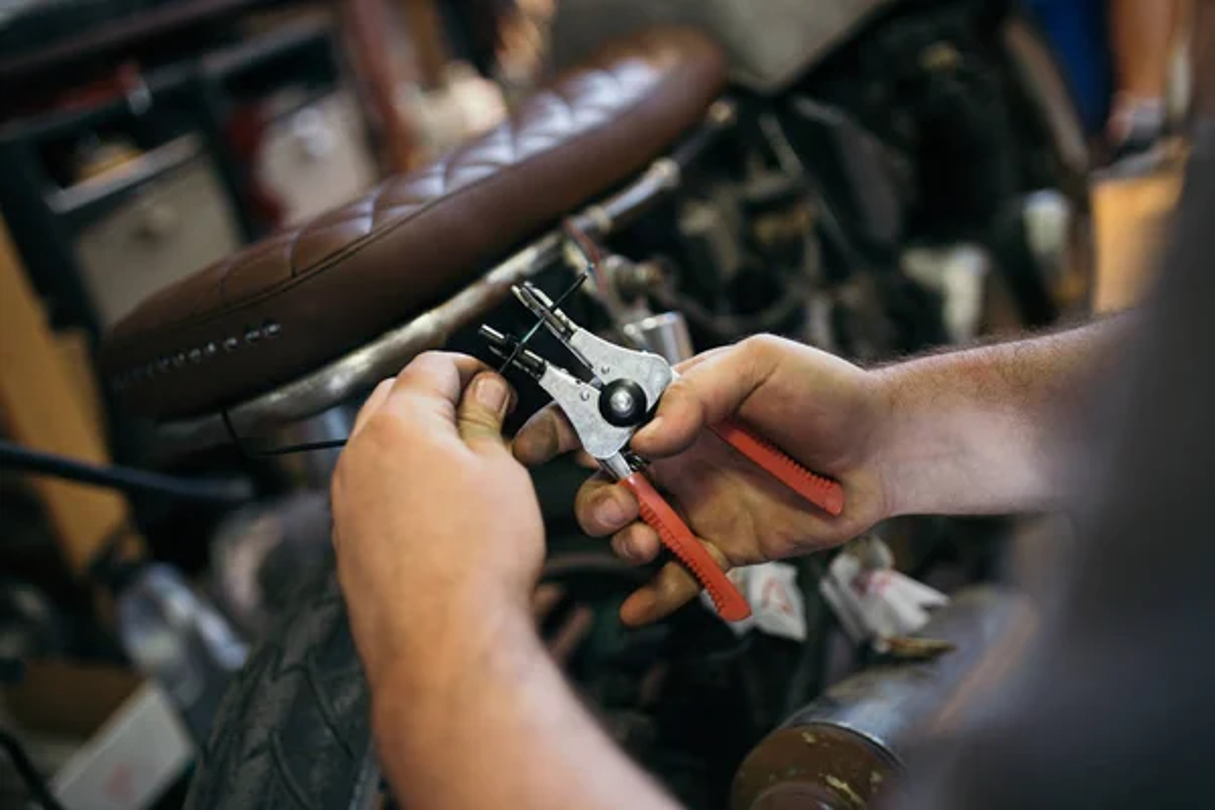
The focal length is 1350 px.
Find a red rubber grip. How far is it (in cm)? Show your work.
Position in the image: (687, 549)
Edge pixels: (628, 476), (744, 618)
Apparent span = sqrt((744 - 628)**2 + (618 - 476)**2) = 183 px
Real span ~ 8.4 cm
Depth = focal length * real span / apparent span = 1350 * 8.4 / 183 = 62.0 cm
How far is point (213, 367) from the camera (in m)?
0.715
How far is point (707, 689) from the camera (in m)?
0.777
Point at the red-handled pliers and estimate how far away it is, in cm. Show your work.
Position in the image: (626, 416)
Edge pixels: (517, 294), (748, 606)
Apparent span = sqrt((748 - 517)**2 + (606 - 294)**2) = 388 px
Real span ~ 17.7 cm
Depth = focal length * real span / apparent span = 1350 * 17.7 / 388 = 61.6 cm
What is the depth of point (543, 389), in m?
0.624
